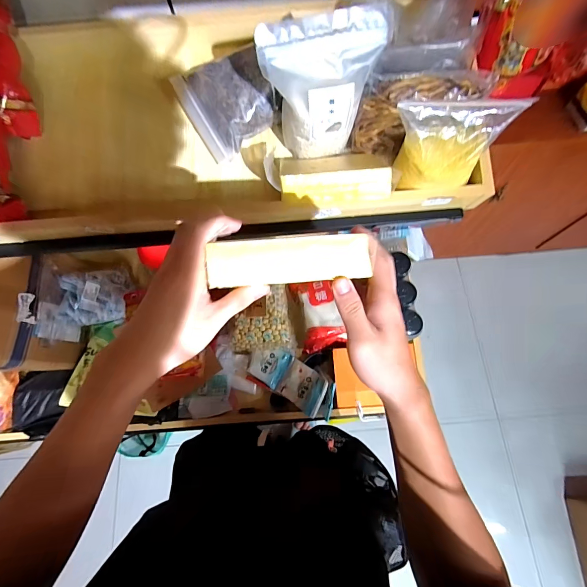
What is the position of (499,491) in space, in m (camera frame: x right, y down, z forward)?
(0.751, 0.720, 1.189)

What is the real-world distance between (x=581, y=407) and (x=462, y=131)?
1.276 meters

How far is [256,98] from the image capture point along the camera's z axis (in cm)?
45.9

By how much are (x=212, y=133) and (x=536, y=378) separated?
1.415 m

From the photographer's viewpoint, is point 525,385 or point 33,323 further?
point 525,385

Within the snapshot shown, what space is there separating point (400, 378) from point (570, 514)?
1311 millimetres

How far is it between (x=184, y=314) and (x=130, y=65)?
0.490 metres

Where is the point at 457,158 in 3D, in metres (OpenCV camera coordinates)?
(0.206, -0.171, 0.412)

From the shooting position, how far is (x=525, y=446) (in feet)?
3.990

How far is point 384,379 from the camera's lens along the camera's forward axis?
28.4cm

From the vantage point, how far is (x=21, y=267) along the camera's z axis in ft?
2.055

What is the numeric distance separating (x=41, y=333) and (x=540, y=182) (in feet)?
4.344

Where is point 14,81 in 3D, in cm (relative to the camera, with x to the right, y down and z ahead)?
(-40.0, -30.4, 46.8)

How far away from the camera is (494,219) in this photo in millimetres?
1099

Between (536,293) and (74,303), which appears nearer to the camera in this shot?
(74,303)

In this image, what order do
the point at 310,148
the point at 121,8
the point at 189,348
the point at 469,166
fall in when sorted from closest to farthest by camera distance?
1. the point at 189,348
2. the point at 469,166
3. the point at 310,148
4. the point at 121,8

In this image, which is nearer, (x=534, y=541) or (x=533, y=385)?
(x=534, y=541)

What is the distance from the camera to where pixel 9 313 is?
608mm

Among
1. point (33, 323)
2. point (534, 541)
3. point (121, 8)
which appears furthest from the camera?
point (534, 541)

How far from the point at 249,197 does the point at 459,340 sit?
1151 millimetres

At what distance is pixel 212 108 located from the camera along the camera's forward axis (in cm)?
47.1

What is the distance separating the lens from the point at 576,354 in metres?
1.195

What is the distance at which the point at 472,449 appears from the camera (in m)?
1.313
